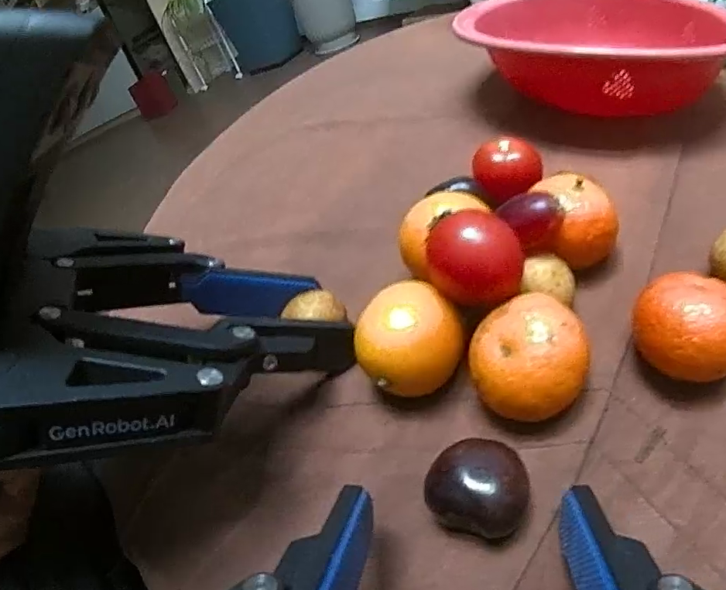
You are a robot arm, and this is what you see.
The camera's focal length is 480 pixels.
Estimate depth: the dark plum seen at [477, 486]. Answer in mm. No need to be exact. About 115 mm
Is the spot at pixel [565, 125] nearer to the point the photo was taken from than the mandarin seen at [691, 327]? No
how far the dark plum seen at [477, 486] from the mandarin seen at [691, 327]
Answer in mm. No need to be exact. About 79 mm
Compared to the spot at pixel [686, 407], how much farther from the lens is the spot at pixel [620, 199] (mm)? No need to be exact. About 67 mm
Find the distance between the spot at pixel [96, 160] and the camera. Answer in mm. No need to be exact. About 2818 mm
